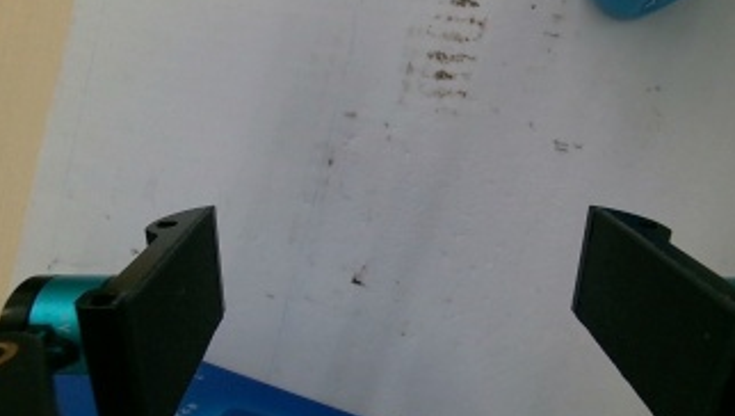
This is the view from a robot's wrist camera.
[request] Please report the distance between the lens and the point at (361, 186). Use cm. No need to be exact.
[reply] It's 31 centimeters away.
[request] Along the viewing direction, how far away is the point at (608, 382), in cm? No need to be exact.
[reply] That's 28 centimeters.
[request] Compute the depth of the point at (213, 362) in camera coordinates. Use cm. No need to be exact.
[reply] Somewhere near 32 centimeters.
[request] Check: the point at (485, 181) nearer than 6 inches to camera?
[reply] No.
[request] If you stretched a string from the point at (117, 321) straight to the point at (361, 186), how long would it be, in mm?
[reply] That's roughly 243 millimeters.
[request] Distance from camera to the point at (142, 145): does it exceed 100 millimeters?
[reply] Yes.
